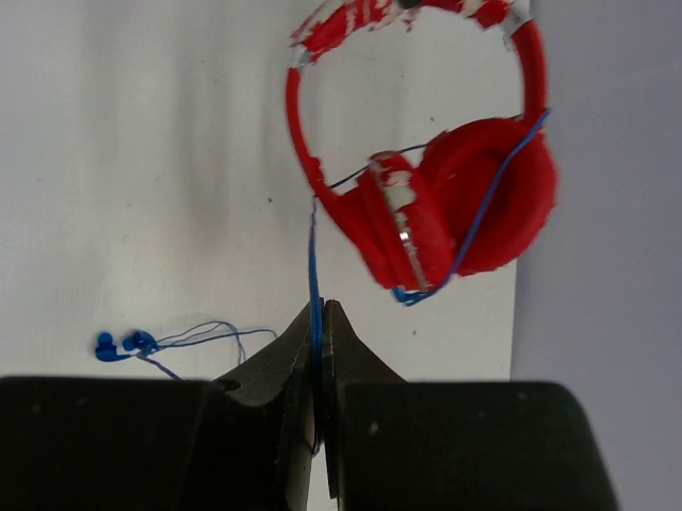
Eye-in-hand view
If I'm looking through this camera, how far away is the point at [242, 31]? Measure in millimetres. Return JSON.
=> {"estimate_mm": 408}
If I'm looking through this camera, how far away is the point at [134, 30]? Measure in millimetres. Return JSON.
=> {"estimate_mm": 355}
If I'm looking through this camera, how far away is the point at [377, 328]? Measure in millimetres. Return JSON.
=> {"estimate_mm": 519}
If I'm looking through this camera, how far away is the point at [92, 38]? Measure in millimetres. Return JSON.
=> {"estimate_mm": 337}
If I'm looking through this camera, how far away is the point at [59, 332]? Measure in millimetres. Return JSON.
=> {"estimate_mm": 332}
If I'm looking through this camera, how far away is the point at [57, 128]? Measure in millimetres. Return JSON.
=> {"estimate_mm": 326}
